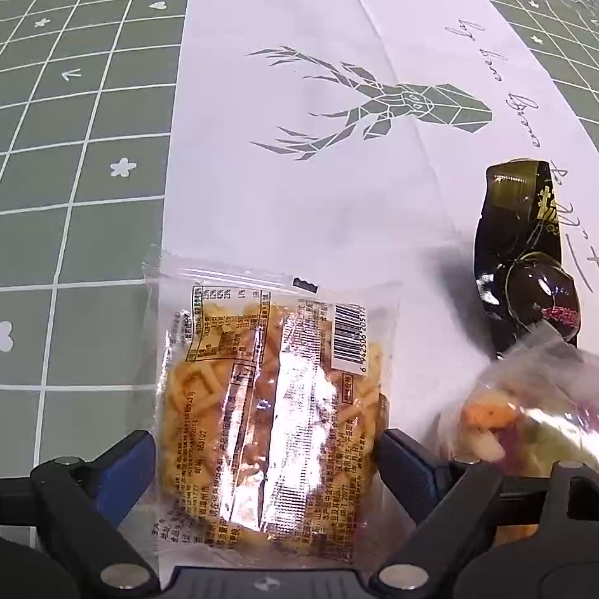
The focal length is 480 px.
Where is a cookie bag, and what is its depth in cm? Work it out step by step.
Position in the image: (272, 370)
Endpoints: (156, 405), (382, 427)
Span in pixels = sqrt((382 - 156)^2 + (427 - 405)^2) = 227 px
Physical span ≈ 7.5 cm
Distance from the camera = focal length * physical span / span in pixels = 480 * 7.5 / 227 = 15.9 cm
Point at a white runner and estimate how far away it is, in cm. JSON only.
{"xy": [314, 11], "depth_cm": 30.3}
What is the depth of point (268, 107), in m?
0.249
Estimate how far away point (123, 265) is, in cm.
20.2
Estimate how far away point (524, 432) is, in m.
0.119
